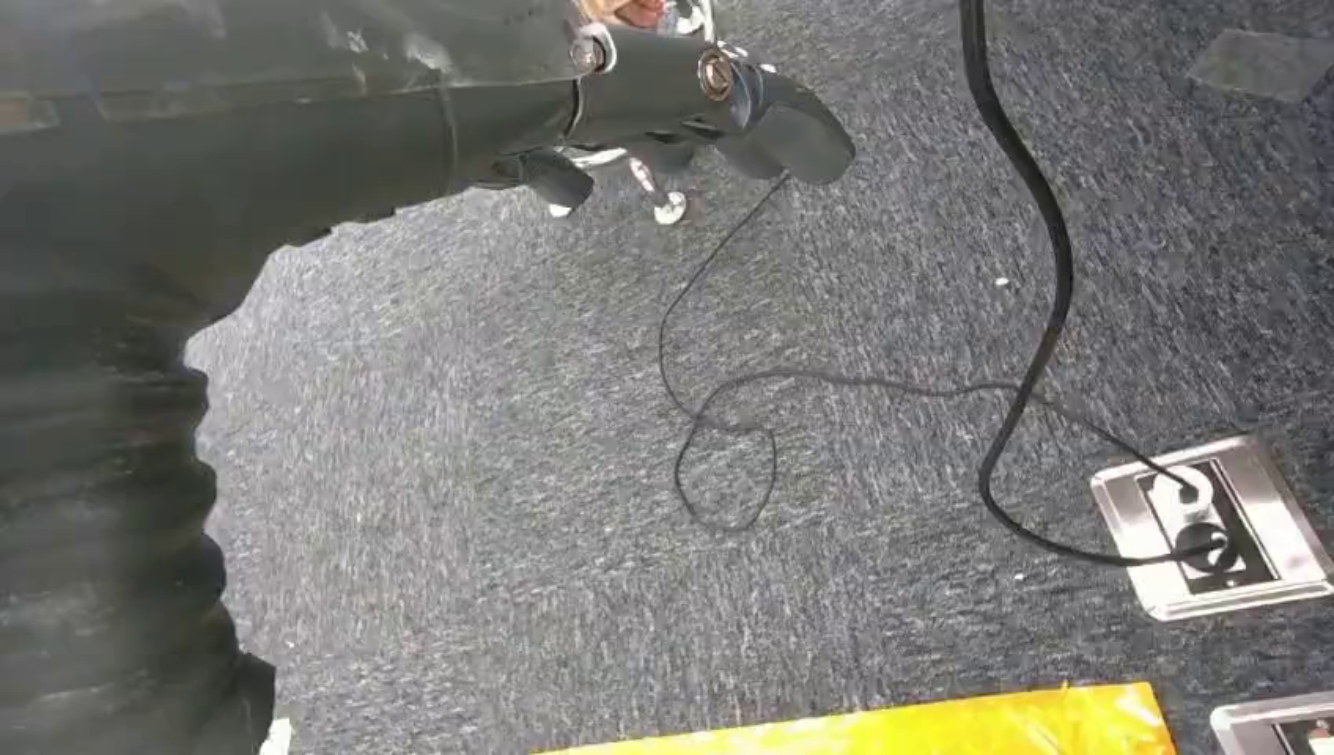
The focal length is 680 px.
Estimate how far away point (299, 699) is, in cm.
95.1
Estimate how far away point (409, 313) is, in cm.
110.0
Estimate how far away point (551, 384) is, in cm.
88.4
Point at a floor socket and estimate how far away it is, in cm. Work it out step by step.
Position in the image: (1276, 570)
Endpoints: (1193, 449), (1233, 609)
Size in pixels = √((1233 − 1193)² + (609 − 449)²) = 165 px
Actual size ≈ 11.4 cm
Depth = focal length × actual size / size in pixels = 680 × 11.4 / 165 = 47.0 cm
